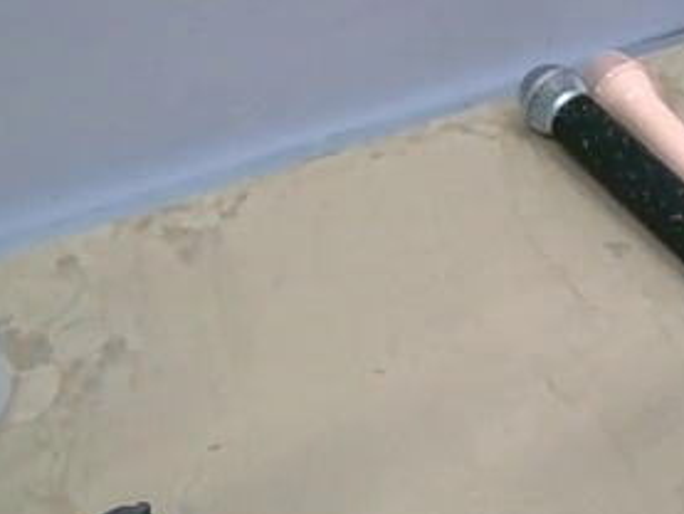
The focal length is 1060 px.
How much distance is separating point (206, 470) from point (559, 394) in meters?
0.21

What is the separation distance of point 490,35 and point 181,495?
0.44 meters

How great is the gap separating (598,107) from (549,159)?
0.05 metres

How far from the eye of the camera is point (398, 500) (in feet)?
1.86

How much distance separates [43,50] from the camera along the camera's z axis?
2.222ft

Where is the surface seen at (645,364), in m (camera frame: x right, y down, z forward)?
(0.187, 0.065, 0.632)

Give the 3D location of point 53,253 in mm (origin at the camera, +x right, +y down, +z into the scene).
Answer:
(-176, 0, 711)

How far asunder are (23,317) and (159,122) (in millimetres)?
161

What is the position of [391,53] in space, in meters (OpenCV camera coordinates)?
(0.040, -0.148, 0.803)

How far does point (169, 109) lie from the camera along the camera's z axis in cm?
74.6

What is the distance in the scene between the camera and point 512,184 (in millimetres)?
758

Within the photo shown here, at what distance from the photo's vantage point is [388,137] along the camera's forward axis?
2.614 ft

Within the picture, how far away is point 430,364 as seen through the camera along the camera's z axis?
63.7 cm

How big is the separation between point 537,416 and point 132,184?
32.4cm

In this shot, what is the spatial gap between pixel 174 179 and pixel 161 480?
0.820 feet

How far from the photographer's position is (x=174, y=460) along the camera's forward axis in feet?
1.94

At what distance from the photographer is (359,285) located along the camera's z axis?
68.7 centimetres

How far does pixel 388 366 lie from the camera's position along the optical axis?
0.64 meters
